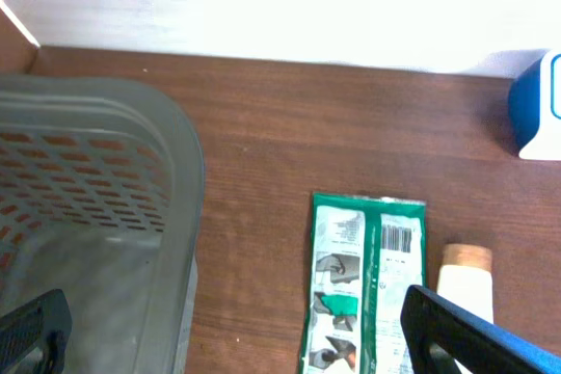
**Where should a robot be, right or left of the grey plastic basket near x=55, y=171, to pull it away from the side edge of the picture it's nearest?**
right

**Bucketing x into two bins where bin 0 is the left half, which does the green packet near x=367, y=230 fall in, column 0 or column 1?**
column 1

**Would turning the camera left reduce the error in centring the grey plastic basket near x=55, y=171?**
yes

